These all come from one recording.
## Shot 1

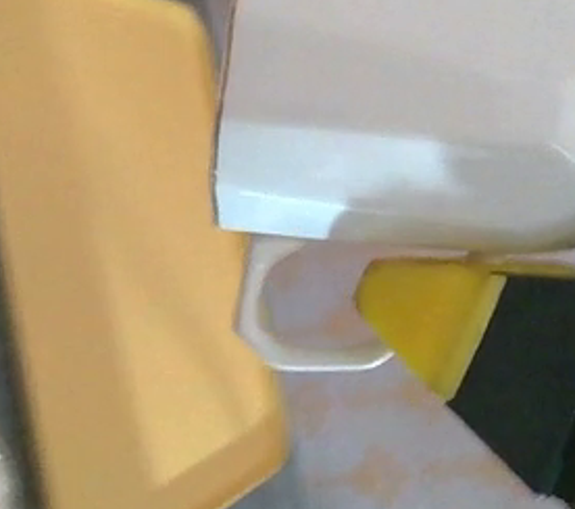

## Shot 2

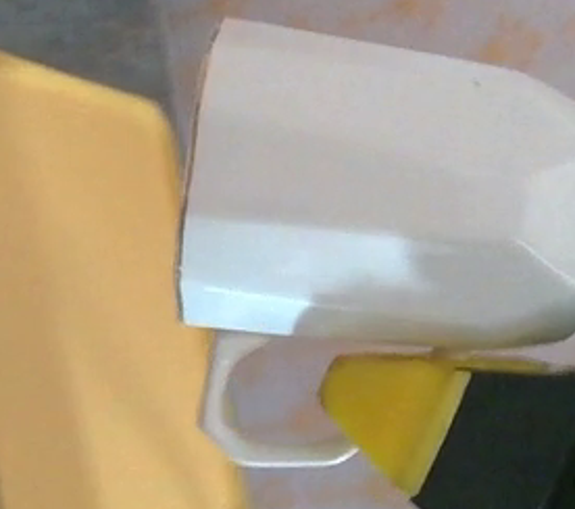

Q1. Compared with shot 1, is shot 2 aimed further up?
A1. yes

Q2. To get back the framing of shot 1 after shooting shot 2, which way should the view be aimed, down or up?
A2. down

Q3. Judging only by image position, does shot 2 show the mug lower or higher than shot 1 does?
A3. lower

